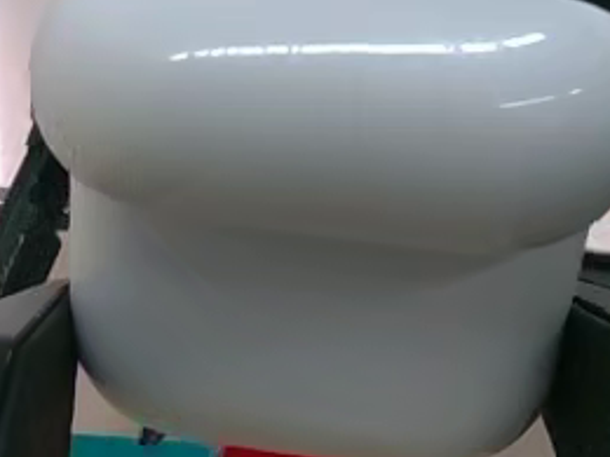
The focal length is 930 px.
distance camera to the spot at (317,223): 7.9 centimetres
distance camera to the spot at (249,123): 7.4 centimetres
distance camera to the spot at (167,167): 7.6 centimetres
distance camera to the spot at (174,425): 9.8 centimetres
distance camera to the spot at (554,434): 10.1 centimetres
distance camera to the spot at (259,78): 7.4 centimetres
